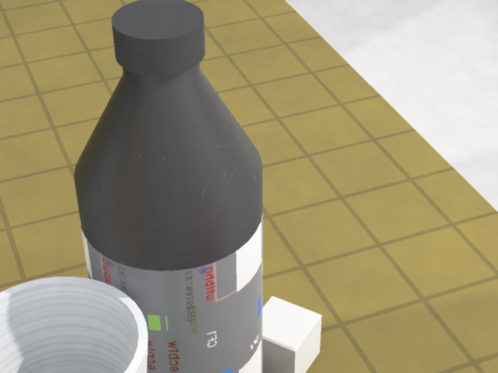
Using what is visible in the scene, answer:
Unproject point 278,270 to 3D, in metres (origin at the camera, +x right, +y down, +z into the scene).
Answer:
(0.016, 0.045, 0.498)

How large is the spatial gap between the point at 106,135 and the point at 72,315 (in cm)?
7.3

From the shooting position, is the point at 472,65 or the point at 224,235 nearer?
the point at 224,235

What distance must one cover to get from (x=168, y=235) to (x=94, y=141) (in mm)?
43

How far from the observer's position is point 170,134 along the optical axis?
1.005 feet

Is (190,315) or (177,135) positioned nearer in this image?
(177,135)

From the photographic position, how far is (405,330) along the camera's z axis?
1.515 feet

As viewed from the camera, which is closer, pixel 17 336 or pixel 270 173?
pixel 17 336

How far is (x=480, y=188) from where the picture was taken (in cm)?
168.8

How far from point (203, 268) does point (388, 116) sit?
324 millimetres

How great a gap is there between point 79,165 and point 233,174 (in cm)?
5.6

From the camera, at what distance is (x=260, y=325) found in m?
0.375

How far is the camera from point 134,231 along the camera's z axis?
314 millimetres

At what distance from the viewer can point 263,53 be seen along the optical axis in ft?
2.268

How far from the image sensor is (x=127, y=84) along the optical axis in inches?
12.16

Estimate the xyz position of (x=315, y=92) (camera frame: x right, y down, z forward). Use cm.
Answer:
(4.6, -6.6, 64.6)

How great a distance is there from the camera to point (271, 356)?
16.78 inches
